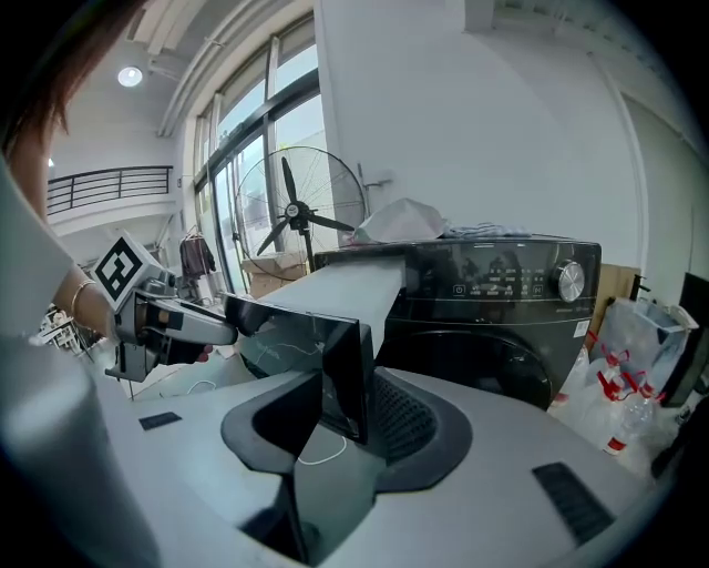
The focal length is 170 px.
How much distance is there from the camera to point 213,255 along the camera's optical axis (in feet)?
8.232

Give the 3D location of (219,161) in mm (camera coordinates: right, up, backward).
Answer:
(-2055, 1945, -1861)

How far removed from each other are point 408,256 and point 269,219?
6.296 feet

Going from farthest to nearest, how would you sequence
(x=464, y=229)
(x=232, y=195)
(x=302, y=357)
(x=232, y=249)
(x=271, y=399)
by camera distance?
(x=232, y=249) > (x=232, y=195) > (x=464, y=229) > (x=302, y=357) > (x=271, y=399)

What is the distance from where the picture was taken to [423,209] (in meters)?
0.321

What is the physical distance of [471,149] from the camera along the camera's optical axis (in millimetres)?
630

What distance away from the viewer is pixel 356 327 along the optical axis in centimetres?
9.3

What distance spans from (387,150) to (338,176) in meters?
0.338

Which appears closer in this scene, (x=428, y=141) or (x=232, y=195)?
(x=428, y=141)

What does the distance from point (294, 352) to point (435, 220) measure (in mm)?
365

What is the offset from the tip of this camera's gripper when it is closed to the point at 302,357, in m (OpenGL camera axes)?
(-0.028, 0.001, -0.007)

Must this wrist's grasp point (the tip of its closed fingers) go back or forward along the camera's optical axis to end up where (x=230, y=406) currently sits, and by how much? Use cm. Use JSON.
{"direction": "back", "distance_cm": 5.3}

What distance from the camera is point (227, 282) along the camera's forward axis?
8.336ft

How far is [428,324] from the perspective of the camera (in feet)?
0.884

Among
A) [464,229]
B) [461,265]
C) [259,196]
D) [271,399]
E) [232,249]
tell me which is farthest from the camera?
[232,249]

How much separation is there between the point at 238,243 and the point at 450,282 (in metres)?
2.623

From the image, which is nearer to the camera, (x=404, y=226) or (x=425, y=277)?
(x=425, y=277)

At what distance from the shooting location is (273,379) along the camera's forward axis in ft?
0.260

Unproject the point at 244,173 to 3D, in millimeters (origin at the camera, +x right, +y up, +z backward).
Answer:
(-1409, 1477, -1752)

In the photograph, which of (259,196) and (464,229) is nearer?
(464,229)

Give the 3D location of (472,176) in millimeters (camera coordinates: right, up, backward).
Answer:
(644, 574, -681)

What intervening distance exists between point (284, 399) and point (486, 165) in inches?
45.55

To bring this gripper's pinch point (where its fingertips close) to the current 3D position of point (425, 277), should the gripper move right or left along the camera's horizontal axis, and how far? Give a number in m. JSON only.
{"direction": "right", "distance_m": 0.129}

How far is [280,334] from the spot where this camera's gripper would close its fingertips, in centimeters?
5.1

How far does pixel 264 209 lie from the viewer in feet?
5.741

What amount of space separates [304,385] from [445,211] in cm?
101.4

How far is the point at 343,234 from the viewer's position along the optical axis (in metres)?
0.951
